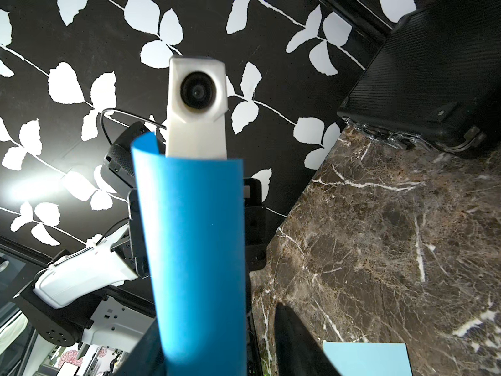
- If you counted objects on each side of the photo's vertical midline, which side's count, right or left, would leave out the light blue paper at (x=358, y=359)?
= left
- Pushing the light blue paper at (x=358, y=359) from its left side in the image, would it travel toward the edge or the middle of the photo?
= the edge
